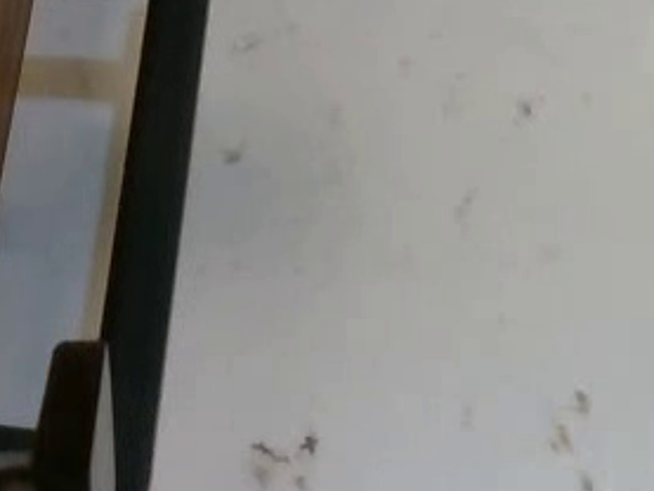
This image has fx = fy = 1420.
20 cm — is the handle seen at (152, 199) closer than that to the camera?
nope

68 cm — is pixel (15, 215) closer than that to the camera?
yep

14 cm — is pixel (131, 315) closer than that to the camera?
nope

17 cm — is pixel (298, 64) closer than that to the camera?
nope

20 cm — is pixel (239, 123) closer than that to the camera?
nope

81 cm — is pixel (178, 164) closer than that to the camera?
yep

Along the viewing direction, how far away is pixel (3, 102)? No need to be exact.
about 39 cm

